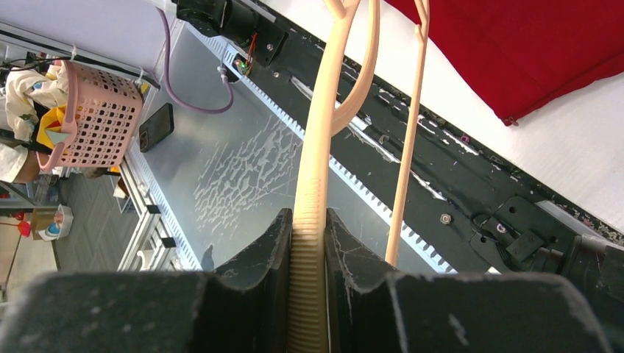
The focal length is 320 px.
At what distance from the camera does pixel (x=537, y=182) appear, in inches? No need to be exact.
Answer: 12 in.
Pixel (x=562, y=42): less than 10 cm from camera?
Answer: No.
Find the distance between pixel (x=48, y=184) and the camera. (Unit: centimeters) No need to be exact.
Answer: 389 cm.
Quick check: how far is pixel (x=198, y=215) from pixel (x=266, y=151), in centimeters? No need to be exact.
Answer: 23 cm.
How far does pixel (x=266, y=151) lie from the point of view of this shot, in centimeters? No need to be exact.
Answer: 54 cm.
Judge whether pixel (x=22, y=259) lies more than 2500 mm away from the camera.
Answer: Yes.
